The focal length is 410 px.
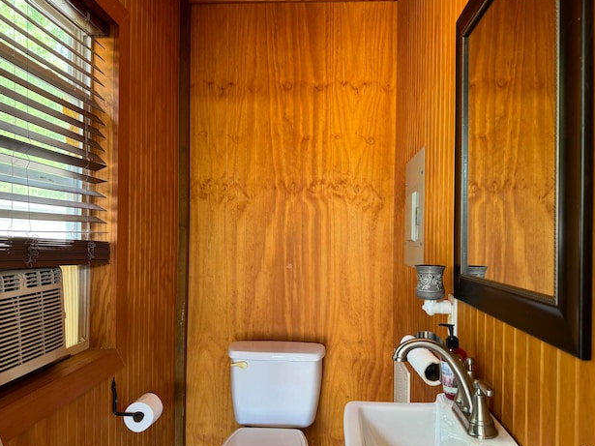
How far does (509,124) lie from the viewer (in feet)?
2.62

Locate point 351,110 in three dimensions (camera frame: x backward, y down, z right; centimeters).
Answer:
(-204, -56, 27)

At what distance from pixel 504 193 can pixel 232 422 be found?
179 centimetres

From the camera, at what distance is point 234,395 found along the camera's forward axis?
1.85m

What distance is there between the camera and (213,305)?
81.5 inches

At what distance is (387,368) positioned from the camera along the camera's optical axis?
2010 millimetres

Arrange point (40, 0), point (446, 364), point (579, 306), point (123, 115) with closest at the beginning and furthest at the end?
point (579, 306)
point (446, 364)
point (40, 0)
point (123, 115)

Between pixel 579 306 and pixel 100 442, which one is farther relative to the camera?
pixel 100 442

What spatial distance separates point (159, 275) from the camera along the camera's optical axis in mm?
1784

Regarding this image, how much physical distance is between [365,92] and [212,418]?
182 cm

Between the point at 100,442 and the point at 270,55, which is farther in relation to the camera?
the point at 270,55

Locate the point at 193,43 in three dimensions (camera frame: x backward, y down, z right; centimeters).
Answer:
(-209, -92, -54)

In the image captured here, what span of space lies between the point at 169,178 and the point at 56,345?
3.05 ft

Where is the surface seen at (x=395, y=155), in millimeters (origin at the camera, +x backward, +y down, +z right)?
(-2016, -336, 486)

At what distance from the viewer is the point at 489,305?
0.82m

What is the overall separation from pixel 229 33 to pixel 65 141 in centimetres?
113

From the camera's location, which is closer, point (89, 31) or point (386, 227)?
point (89, 31)

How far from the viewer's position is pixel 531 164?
0.70m

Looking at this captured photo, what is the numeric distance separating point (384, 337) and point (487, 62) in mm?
1446

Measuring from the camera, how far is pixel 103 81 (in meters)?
1.39

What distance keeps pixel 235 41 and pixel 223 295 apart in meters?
1.30

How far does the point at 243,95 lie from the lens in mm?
2075

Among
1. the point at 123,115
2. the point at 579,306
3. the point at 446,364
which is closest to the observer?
the point at 579,306
